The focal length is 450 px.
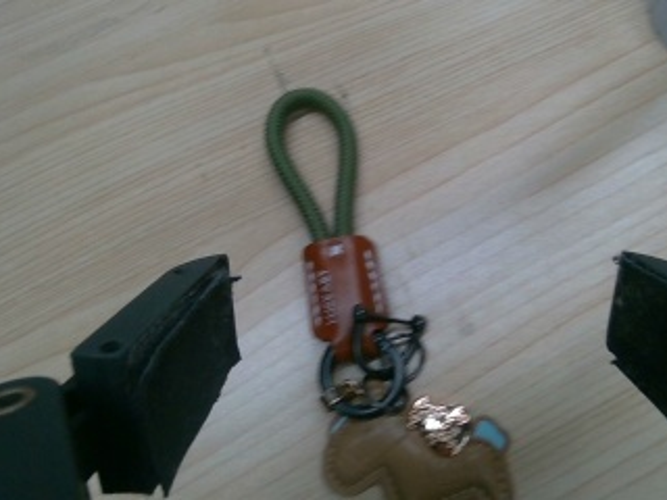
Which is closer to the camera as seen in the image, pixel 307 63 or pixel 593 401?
pixel 593 401

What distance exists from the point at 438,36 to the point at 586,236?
9.8 cm

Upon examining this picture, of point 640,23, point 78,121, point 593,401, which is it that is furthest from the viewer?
point 78,121

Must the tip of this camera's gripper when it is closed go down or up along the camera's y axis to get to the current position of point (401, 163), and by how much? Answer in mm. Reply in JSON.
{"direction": "up", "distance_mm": 40}

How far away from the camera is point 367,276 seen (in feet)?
0.484

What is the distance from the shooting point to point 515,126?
162 millimetres

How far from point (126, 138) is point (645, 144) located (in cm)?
19.9

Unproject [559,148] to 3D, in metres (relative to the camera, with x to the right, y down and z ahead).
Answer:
(0.082, -0.037, 0.157)

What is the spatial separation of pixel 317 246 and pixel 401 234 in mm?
30

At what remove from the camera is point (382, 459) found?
5.26 inches

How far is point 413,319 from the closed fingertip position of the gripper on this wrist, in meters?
0.038

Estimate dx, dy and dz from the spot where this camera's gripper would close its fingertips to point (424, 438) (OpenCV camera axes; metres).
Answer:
(0.007, 0.049, 0.021)

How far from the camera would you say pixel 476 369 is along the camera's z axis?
0.141 meters

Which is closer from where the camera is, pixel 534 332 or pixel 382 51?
pixel 534 332

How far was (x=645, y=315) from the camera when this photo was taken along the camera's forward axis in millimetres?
80

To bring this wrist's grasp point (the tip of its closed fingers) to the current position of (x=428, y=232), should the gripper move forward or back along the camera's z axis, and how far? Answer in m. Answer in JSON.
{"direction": "forward", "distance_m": 0.045}

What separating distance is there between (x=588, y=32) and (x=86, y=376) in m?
0.198

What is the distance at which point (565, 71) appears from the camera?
6.50 inches

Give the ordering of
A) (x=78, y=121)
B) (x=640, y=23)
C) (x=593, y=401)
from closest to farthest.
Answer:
1. (x=593, y=401)
2. (x=640, y=23)
3. (x=78, y=121)

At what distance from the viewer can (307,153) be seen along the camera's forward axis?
0.572 ft

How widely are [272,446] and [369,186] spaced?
0.310 ft

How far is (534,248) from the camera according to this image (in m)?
0.148

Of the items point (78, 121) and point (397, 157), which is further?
point (78, 121)

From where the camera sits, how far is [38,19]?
21.9cm

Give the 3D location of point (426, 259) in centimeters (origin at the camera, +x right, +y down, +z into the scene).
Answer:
(3.2, 0.3, 15.4)

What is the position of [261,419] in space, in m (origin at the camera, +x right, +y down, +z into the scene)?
(-0.023, 0.055, 0.149)

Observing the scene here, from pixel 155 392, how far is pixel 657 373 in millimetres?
86
